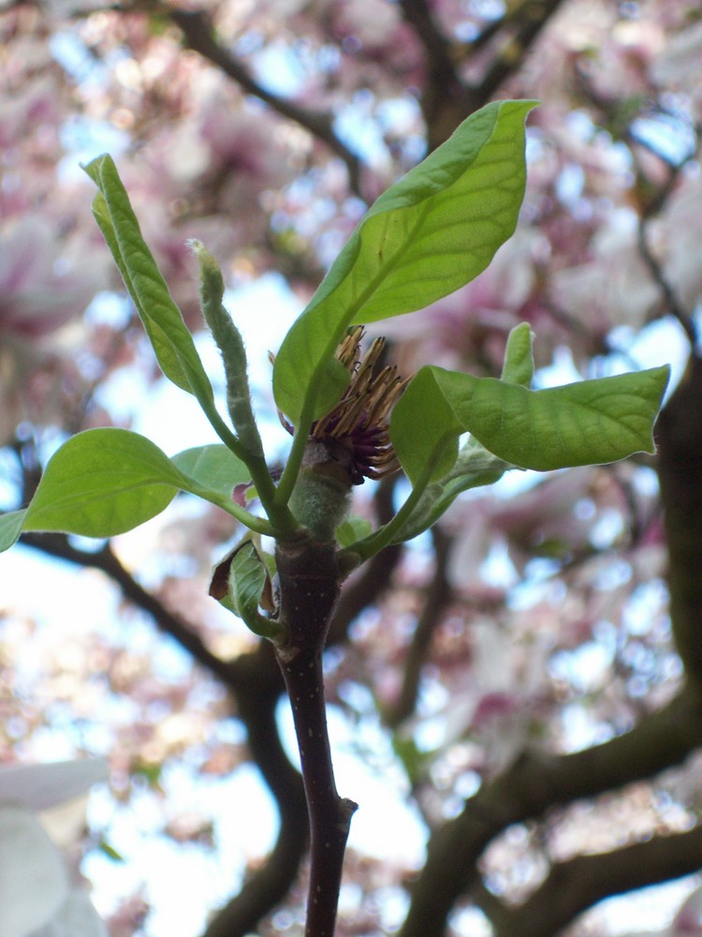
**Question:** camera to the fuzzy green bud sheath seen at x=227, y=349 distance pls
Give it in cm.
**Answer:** 22.7 centimeters

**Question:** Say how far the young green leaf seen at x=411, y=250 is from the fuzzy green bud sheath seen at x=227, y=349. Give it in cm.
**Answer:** 3.7 centimeters

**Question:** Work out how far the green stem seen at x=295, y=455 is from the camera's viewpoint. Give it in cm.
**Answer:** 23.5 centimeters

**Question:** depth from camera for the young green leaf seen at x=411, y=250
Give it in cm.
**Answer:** 24.3 centimeters

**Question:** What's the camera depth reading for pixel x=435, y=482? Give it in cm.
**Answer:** 25.2 centimeters

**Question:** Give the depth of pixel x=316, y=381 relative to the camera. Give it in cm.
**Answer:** 23.9 centimeters

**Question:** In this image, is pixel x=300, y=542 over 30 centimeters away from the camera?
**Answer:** no

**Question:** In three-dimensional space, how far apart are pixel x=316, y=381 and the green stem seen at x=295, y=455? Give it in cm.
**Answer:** 1.3 centimeters

